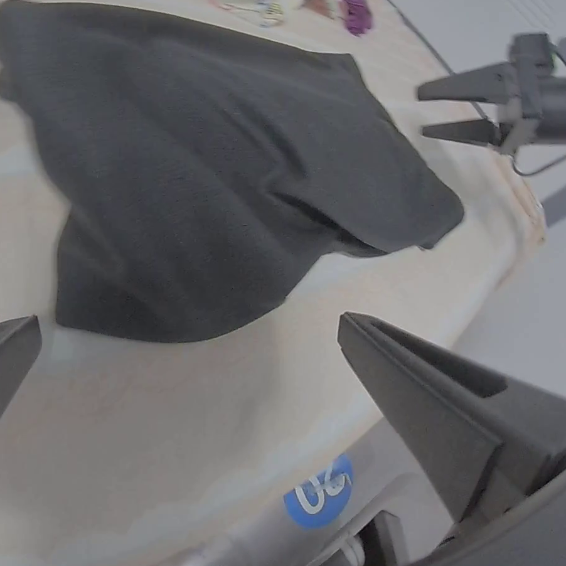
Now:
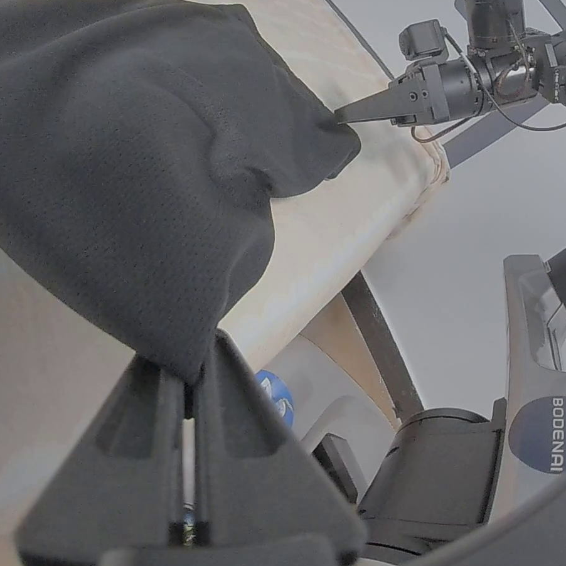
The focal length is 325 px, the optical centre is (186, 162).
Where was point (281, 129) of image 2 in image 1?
[386, 198]
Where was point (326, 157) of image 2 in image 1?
[426, 223]
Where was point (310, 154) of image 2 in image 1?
[414, 226]
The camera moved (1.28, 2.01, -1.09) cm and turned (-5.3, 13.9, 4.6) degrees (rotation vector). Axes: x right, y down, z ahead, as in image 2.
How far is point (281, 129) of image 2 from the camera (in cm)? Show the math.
In image 1: (386, 198)
Lens distortion: too large to triangulate
Estimated depth ≈ 22.9 cm
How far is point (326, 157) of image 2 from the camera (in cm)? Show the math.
In image 1: (426, 223)
Lens distortion: too large to triangulate
Estimated depth ≈ 25.9 cm
